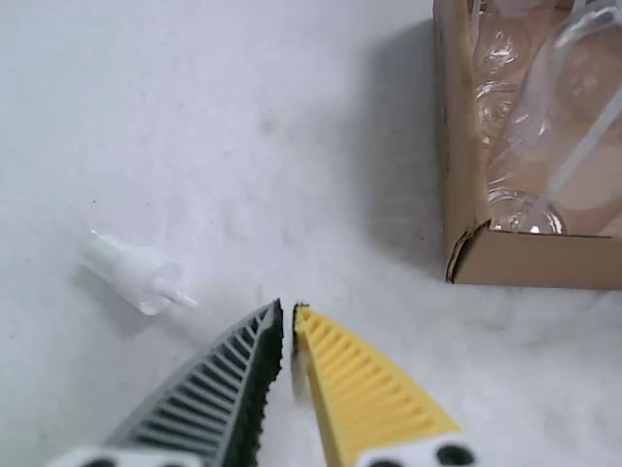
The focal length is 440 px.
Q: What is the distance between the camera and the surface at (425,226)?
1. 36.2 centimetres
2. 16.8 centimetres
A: 2
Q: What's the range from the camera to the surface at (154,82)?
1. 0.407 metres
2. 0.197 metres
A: 2
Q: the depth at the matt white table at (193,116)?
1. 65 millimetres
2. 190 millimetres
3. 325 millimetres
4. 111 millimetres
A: 2
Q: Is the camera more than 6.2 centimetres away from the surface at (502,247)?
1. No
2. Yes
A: 2
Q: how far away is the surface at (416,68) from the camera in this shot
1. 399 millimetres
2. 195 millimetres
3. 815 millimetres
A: 2
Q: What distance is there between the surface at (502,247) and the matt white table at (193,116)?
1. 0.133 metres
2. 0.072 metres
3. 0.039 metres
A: 1
